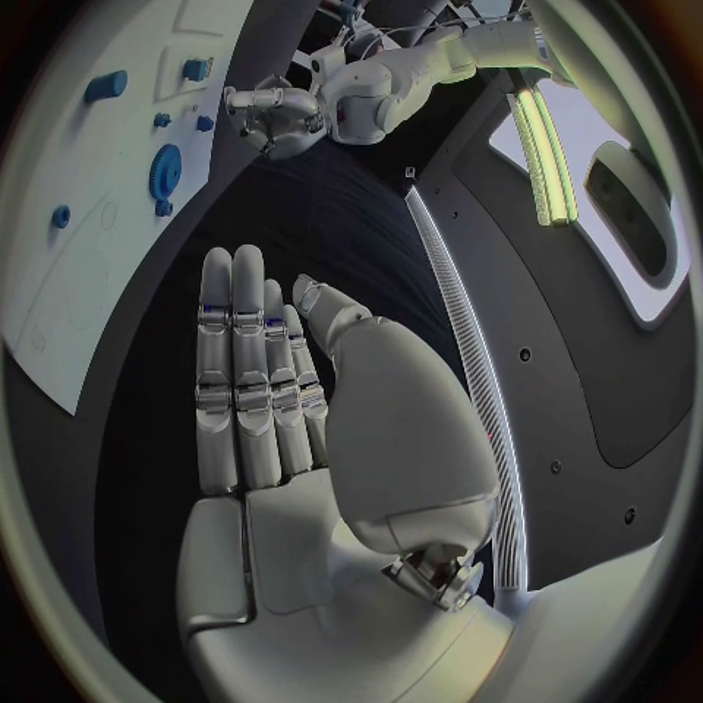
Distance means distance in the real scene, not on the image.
Query: Please estimate how far the spot at pixel (435,341) lies from the spot at pixel (284,182).
Result: distance from the spot at pixel (435,341) to the spot at pixel (284,182) is roughly 1.45m
Query: Give me the direct distance from the spot at pixel (421,251) to the spot at pixel (279,196).
Result: The real-world distance between the spot at pixel (421,251) and the spot at pixel (279,196) is approximately 1.52m.
Query: What distance separates the spot at pixel (476,166) from the spot at pixel (409,264)?
Result: distance from the spot at pixel (476,166) to the spot at pixel (409,264) is roughly 1.33m
